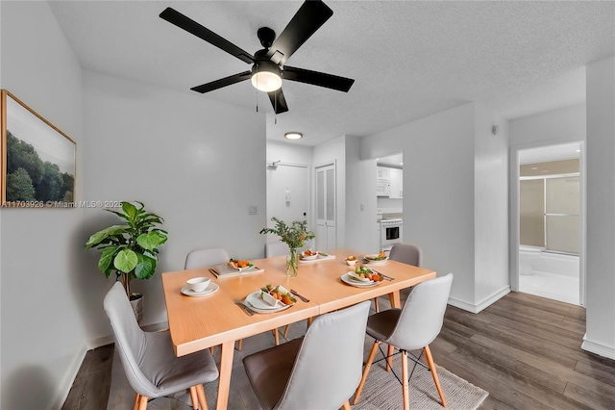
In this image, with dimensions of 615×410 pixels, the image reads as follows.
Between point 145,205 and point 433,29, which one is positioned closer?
point 433,29

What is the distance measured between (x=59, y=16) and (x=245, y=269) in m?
2.07

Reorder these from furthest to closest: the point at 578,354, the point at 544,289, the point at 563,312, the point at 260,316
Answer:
the point at 544,289 > the point at 563,312 > the point at 578,354 > the point at 260,316

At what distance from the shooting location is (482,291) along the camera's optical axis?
9.83 ft

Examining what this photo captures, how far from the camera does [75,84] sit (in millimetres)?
2055

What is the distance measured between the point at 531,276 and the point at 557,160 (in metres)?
2.82

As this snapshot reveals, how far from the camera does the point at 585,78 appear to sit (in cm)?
229

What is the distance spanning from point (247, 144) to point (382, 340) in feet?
8.37

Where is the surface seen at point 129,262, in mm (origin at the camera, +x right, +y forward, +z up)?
(-1385, 1915, -444)

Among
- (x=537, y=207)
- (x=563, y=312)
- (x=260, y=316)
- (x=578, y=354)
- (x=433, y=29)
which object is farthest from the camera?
(x=537, y=207)

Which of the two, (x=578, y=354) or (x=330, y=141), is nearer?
(x=578, y=354)

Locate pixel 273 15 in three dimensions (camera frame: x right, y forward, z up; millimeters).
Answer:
(-217, 1565, 1200)

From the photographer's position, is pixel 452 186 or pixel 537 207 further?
pixel 537 207

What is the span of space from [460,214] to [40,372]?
3.80 metres

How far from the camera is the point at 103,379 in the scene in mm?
1805

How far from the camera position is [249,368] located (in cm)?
119

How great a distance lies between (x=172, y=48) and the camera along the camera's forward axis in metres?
1.93

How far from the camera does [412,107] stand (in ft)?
10.1

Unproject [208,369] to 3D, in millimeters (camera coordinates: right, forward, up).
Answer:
(-487, 1207, -803)

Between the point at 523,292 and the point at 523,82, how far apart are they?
2846 mm

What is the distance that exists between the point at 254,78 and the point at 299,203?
3596 millimetres

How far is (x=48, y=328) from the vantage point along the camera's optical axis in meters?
1.52

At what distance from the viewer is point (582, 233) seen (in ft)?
9.78
